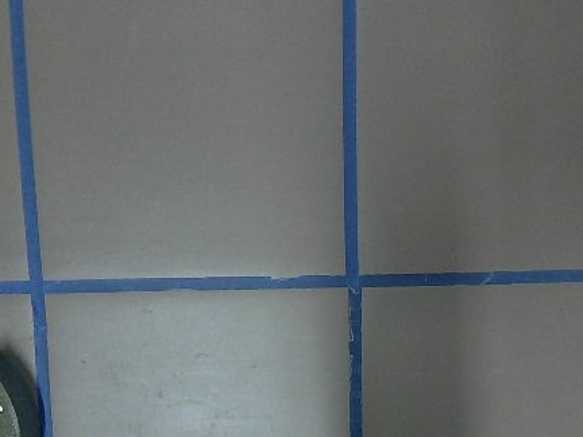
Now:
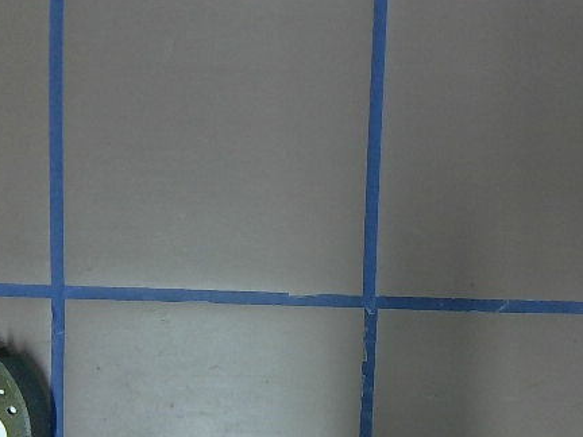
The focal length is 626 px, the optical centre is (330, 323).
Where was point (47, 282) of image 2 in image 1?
[26, 278]
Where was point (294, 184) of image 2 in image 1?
[270, 165]
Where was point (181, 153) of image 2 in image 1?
[153, 139]
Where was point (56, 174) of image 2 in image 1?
[26, 167]
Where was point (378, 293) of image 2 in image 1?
[361, 272]
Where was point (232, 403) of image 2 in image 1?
[221, 390]
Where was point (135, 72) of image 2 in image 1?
[101, 57]
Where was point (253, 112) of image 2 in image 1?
[224, 93]
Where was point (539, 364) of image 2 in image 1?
[526, 335]
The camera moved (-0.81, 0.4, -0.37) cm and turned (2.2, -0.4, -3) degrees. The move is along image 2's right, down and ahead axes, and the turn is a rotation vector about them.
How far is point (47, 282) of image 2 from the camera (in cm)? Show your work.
In image 1: (26, 278)
Lens distortion: small
Without the rotation = (26, 278) rotated by (-2.2, 0.4, 3) degrees = (34, 287)
Parallax in x = 34 - 47 = -13 px
Pixels from centre = 34 - 330 = -296 px
Depth = (focal length * move right - pixels from centre * move ahead) / parallax = (626 * (-0.81) - (-296) * (-0.37)) / (-13) = (-507.06 - 109.52) / (-13) = -616.58 / (-13) = 47.4 cm
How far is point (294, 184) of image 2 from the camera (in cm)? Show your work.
In image 1: (270, 165)
Lens distortion: small
Without the rotation = (270, 165) rotated by (-2.2, 0.4, 3) degrees = (283, 188)
Parallax in x = 283 - 294 = -11 px
Pixels from centre = 283 - 330 = -47 px
Depth = (focal length * move right - pixels from centre * move ahead) / parallax = (626 * (-0.81) - (-47) * (-0.37)) / (-11) = (-507.06 - 17.39) / (-11) = -524.45 / (-11) = 47.7 cm
